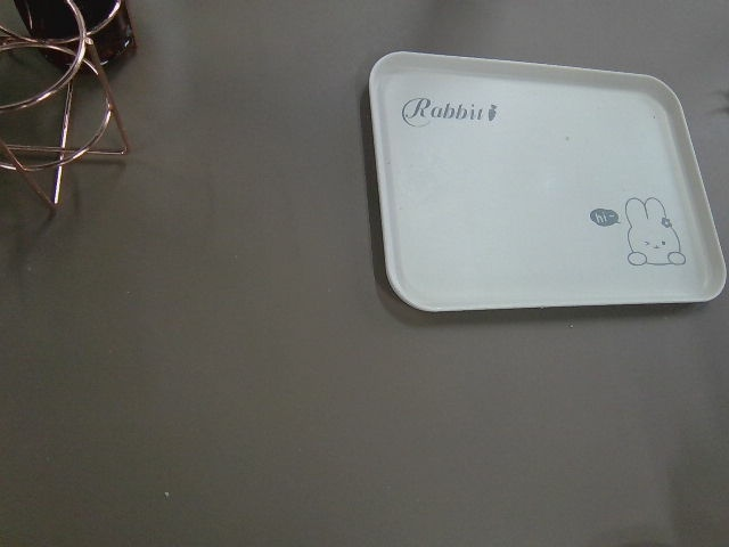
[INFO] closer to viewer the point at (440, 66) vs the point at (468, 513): The point at (468, 513).
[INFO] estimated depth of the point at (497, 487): 15 in.
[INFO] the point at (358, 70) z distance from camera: 17 in.
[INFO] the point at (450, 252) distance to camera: 16 in.
